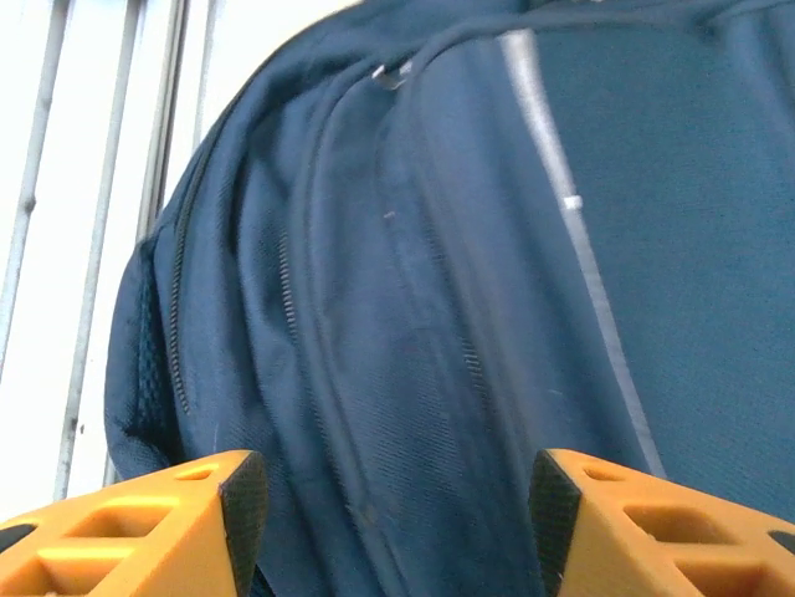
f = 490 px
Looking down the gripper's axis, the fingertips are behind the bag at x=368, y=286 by 6.1 centimeters.
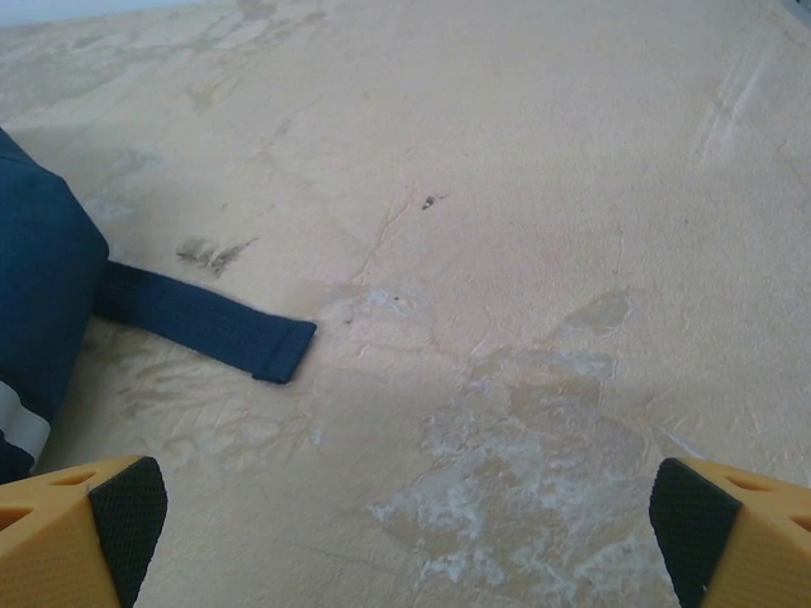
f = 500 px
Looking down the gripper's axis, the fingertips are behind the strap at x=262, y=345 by 8.7 centimeters.
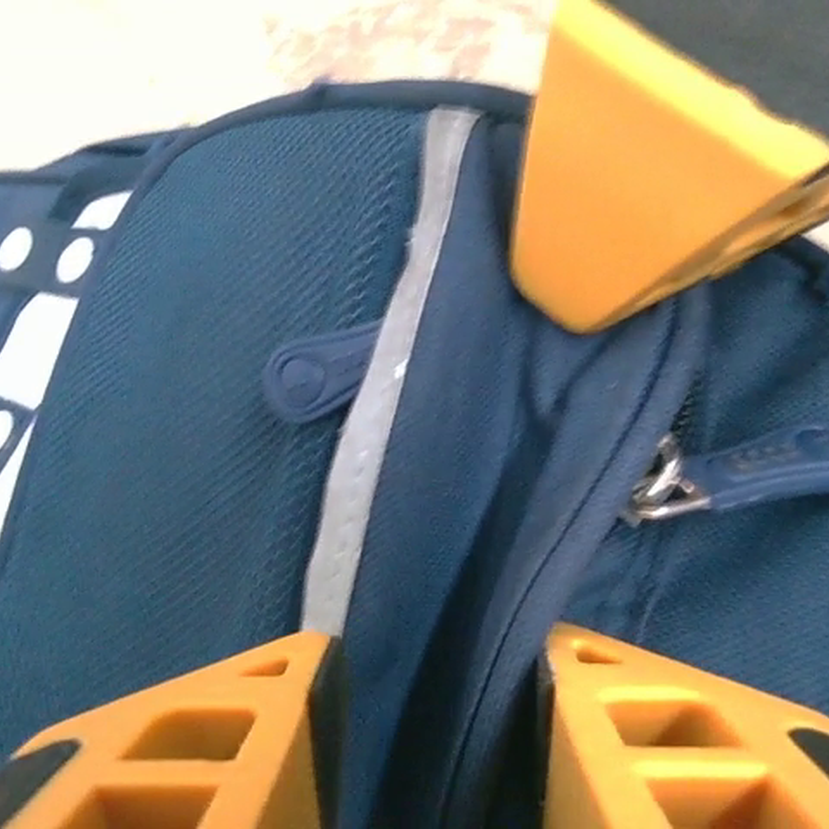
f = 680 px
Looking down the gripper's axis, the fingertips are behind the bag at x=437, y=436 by 1.7 centimeters.
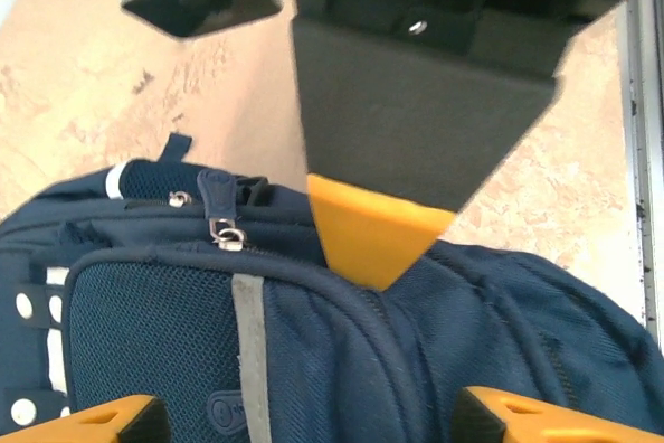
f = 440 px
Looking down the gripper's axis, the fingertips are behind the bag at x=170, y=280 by 4.9 centimeters.
